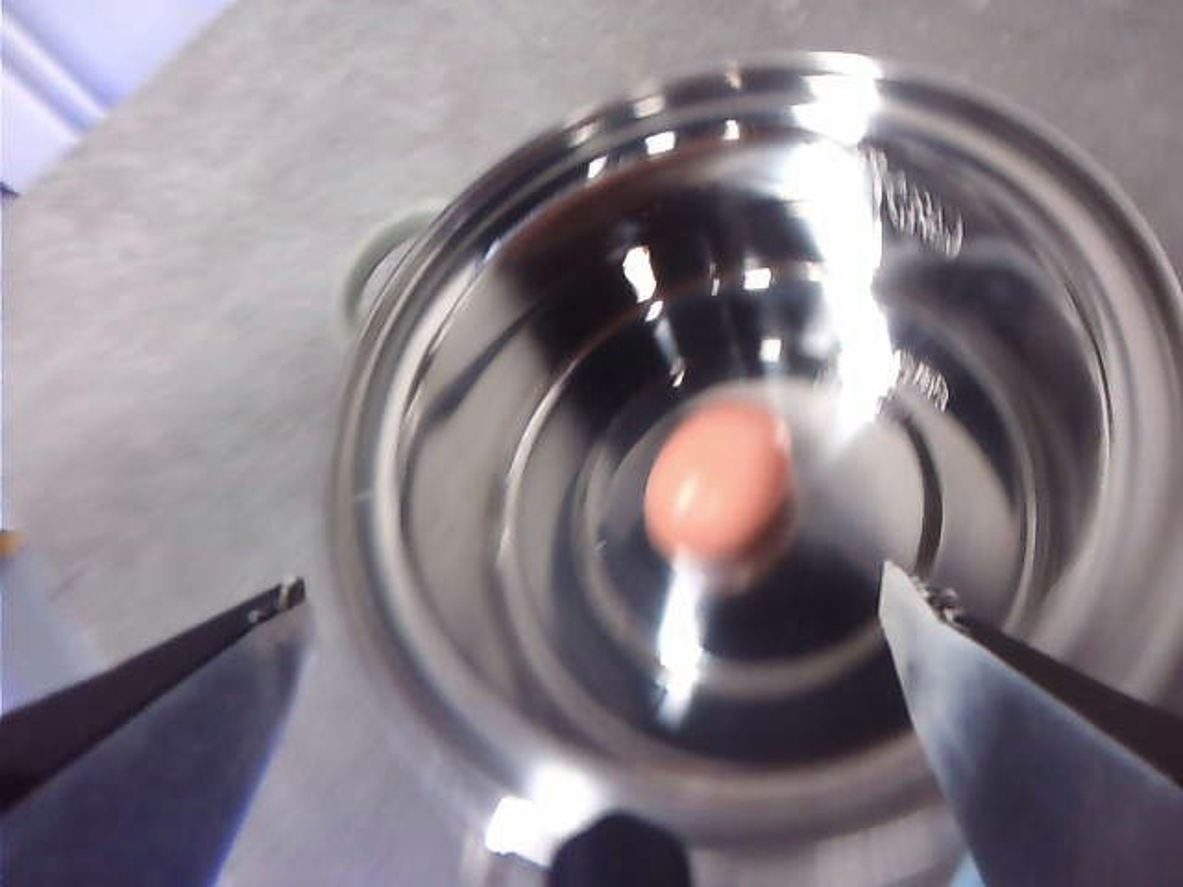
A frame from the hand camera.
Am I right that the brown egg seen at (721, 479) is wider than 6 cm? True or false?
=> False.
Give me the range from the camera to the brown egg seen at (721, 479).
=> Somewhere near 26.6 cm.
